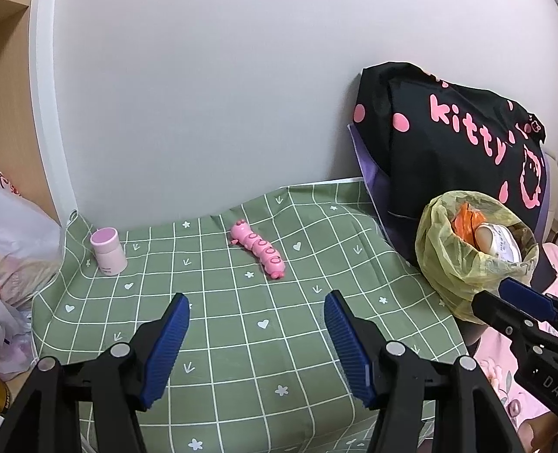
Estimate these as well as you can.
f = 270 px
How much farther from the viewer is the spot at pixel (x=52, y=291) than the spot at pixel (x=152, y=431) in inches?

3.1 in

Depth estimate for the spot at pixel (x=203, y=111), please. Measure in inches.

16.2 in

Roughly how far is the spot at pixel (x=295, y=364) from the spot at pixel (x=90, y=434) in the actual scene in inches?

10.0 in

